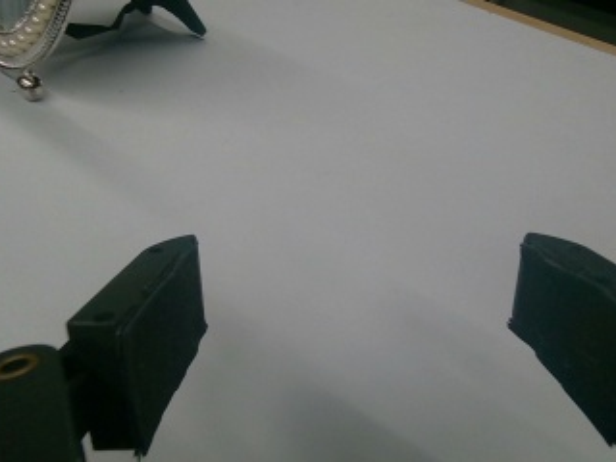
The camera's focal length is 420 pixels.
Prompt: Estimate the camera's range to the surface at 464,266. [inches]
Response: I'd estimate 6.9 inches.

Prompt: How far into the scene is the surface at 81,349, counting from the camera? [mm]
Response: The surface at 81,349 sits about 62 millimetres away.

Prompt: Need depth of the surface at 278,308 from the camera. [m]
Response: It's about 0.150 metres away.

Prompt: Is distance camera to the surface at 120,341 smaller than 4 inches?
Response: yes

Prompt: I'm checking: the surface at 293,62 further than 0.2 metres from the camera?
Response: yes

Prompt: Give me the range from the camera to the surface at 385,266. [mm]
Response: I'd say 170 millimetres.

